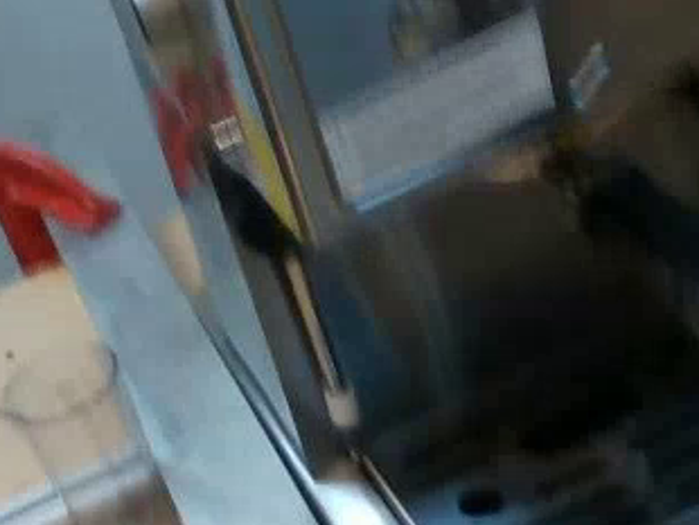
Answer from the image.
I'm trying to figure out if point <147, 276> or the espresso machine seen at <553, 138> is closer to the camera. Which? The espresso machine seen at <553, 138>, it seems.
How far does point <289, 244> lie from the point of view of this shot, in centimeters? The depth is 51.8 centimeters.
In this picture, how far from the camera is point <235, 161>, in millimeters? About 433 millimeters.
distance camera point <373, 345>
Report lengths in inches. The camera is 21.9 inches from point <373, 345>.
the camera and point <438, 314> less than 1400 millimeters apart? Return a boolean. true
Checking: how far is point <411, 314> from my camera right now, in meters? Around 0.558 meters.
